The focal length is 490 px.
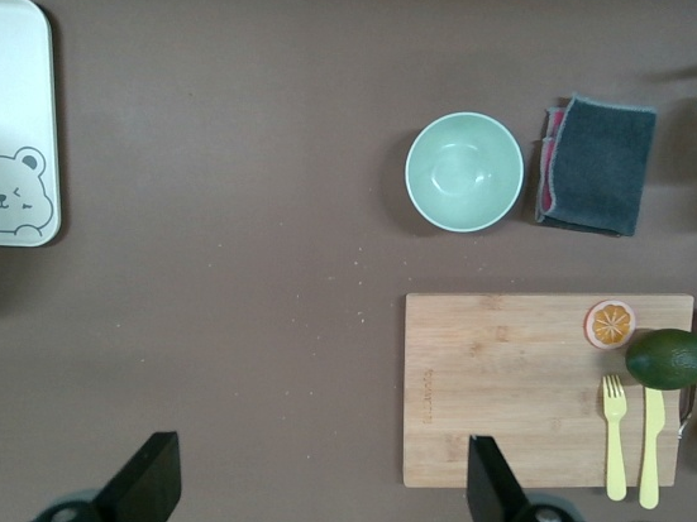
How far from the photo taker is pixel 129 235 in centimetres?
57.1

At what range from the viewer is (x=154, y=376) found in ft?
1.94

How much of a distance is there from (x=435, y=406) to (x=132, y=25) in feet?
1.80

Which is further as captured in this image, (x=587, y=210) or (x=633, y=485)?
(x=633, y=485)

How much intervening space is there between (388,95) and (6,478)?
66.1 centimetres

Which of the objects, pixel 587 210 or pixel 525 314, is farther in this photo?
pixel 525 314

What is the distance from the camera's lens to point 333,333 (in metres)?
0.58

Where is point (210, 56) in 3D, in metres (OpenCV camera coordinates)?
(-0.151, -0.225, 0.542)

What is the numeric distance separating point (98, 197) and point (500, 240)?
464 millimetres

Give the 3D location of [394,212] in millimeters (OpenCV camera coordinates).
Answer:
(52, -54, 558)

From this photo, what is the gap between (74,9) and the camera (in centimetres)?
54.0

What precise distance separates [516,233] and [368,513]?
0.39 metres

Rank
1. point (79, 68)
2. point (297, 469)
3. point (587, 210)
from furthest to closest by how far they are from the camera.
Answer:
point (297, 469) > point (79, 68) > point (587, 210)

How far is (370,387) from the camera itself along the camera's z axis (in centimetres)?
58.6

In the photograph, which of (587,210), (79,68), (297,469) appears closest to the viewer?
(587,210)

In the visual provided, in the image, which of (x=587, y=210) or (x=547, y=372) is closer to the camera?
(x=587, y=210)

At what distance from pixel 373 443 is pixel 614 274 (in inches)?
13.73

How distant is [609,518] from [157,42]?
781 mm

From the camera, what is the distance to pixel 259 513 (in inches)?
24.14

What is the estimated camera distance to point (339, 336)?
580 mm

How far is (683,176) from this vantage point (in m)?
0.54

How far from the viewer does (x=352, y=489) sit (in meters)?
0.60

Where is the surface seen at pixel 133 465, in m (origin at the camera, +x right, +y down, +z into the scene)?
(-0.056, 0.053, 0.127)
